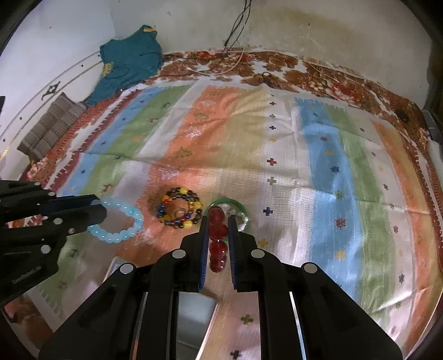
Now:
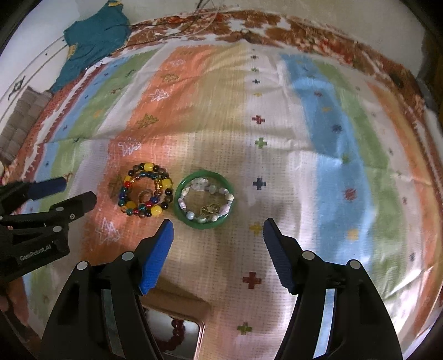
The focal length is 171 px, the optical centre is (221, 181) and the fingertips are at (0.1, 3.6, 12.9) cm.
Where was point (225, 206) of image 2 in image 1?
[241, 225]
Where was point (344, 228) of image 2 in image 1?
[334, 249]
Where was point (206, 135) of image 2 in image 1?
[230, 171]
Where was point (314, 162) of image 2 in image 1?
[312, 197]
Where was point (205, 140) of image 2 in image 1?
[229, 175]
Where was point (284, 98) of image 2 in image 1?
[294, 143]
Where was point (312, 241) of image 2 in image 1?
[305, 257]
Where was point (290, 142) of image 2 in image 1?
[294, 181]
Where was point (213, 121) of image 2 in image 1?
[236, 161]
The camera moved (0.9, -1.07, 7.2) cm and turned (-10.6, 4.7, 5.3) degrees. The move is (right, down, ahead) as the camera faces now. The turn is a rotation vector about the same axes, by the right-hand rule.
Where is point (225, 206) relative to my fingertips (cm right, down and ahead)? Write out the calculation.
Match in image 1: (241, 225)
Lens distortion: too large to triangulate
Depth by eye ≈ 18.7 cm
Right of the camera = (x - centre x) × depth / focal length = (225 - 221) × 18.7 / 171 = 0.4 cm
Down from the camera = (y - centre y) × depth / focal length = (206 - 181) × 18.7 / 171 = 2.7 cm
Offset = (right, down, depth) - fingertips = (0.4, 2.7, 18.7) - (0.1, 3.6, 12.9) = (0.3, -0.9, 5.8) cm
Between the fingers? no
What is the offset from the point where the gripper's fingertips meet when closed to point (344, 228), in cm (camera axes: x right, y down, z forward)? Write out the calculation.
Match in image 1: (334, 249)
Lens distortion: noticeable, but triangulation still works here
With the camera's turn undone = (334, 249) rotated by (10.6, -4.7, -5.3) degrees = (314, 203)
Shift in x = 314 - 344 = -30 px
Pixels from centre = 314 - 221 = 93 px
Depth = (focal length × move right - pixels from centre × move ahead) / shift = (171 × 0.9 - 93 × 7.2) / (-30) = (153.9 - 669.6) / (-30) = -515.7 / (-30) = 17.2 cm
Right of the camera ≈ 16.0 cm
Down from the camera ≈ 6.1 cm
Offset = (right, down, depth) - fingertips = (16.0, 6.1, 17.2) - (0.1, 3.6, 12.9) = (15.9, 2.5, 4.3) cm
Between the fingers? no
